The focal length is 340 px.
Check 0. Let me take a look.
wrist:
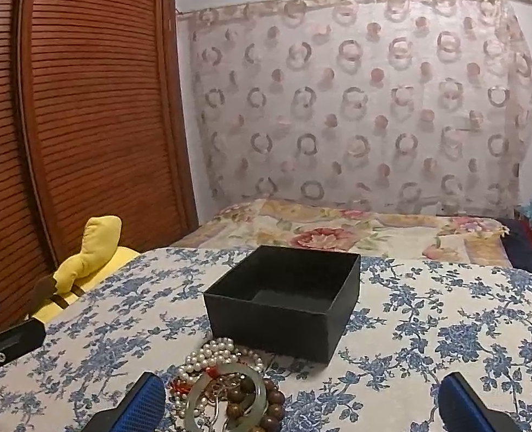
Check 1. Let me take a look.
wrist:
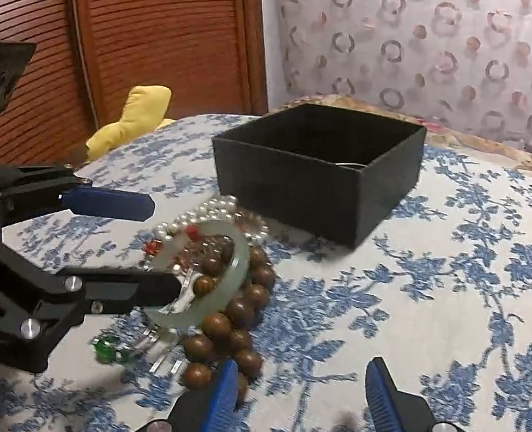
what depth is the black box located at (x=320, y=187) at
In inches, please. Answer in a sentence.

Relative to the camera, the black box located at (x=320, y=187) sits at a depth of 8.2 inches.

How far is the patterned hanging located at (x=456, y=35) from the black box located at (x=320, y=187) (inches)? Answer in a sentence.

The Euclidean distance from the patterned hanging located at (x=456, y=35) to the black box located at (x=320, y=187) measures 79.2 inches.

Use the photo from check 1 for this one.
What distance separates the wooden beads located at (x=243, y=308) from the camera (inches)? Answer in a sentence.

In camera coordinates, the wooden beads located at (x=243, y=308) have a depth of 6.1 inches.

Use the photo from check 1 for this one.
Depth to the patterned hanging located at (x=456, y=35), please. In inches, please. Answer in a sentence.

Relative to the camera, the patterned hanging located at (x=456, y=35) sits at a depth of 60.6 inches.

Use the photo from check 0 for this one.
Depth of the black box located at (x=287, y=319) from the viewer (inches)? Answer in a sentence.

The distance from the camera to the black box located at (x=287, y=319) is 11.1 inches.

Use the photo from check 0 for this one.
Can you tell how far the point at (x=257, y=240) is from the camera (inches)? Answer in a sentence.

The point at (x=257, y=240) lies at roughly 52.7 inches from the camera.

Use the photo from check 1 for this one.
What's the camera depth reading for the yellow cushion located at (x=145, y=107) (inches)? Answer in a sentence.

The yellow cushion located at (x=145, y=107) has a depth from the camera of 27.7 inches.

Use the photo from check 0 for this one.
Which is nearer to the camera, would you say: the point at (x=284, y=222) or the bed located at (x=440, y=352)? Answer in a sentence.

In the comparison between the point at (x=284, y=222) and the bed located at (x=440, y=352), the closer to the camera is the bed located at (x=440, y=352).

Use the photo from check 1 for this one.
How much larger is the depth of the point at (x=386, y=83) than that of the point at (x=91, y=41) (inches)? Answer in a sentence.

Along the optical axis, the point at (x=386, y=83) lies beyond the point at (x=91, y=41) by 46.8 inches.

